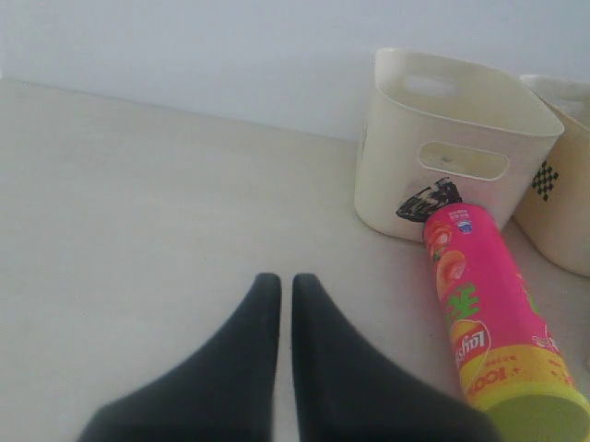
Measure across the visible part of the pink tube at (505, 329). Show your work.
Real span ≈ 6.3 cm
Edge pixels: (454, 356), (537, 313)
Span in pixels = √((537 − 454)² + (356 − 313)²) = 93 px
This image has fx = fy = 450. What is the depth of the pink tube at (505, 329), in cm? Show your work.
Depth = focal length × real span ÷ span in pixels = 450 × 6.3 ÷ 93 = 30.5 cm
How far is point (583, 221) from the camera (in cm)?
44.4
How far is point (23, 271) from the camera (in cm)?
35.9
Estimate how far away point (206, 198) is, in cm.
48.7
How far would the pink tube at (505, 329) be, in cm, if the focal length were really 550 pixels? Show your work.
Depth = focal length × real span ÷ span in pixels = 550 × 6.3 ÷ 93 = 37.3 cm
